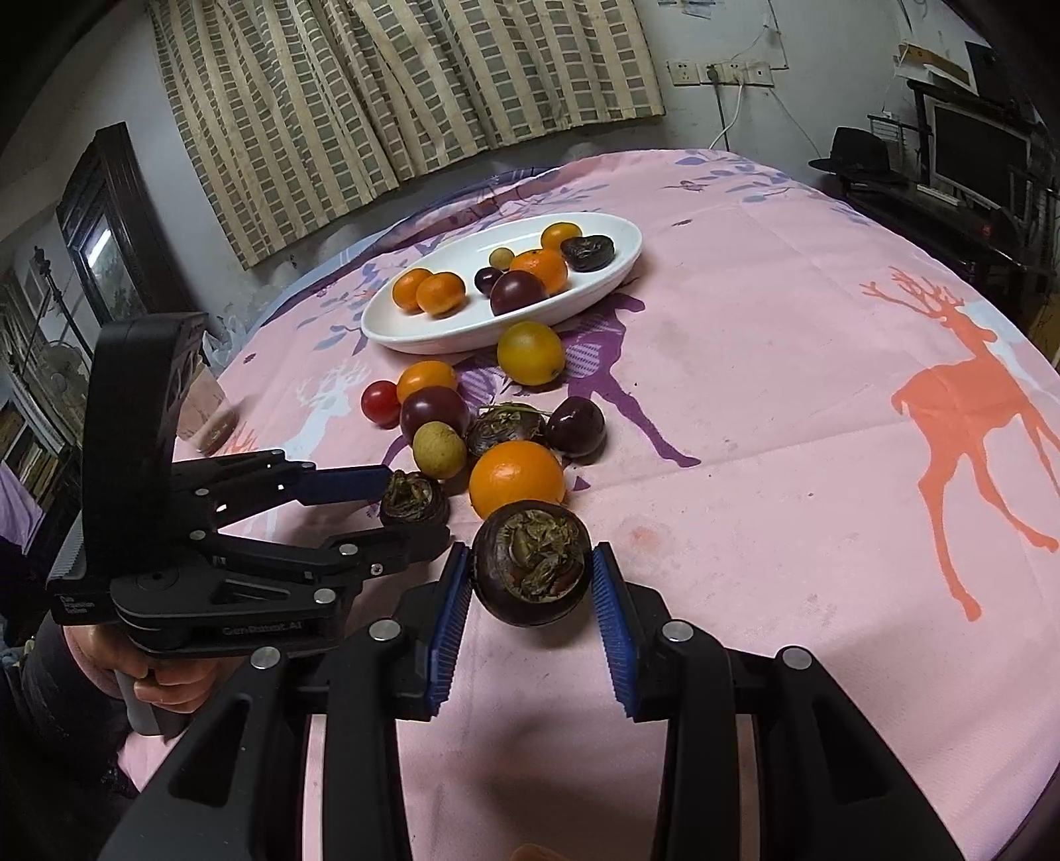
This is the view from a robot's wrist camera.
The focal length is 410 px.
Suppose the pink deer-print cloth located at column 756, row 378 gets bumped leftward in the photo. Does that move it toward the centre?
yes
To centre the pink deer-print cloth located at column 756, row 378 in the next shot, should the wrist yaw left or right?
right
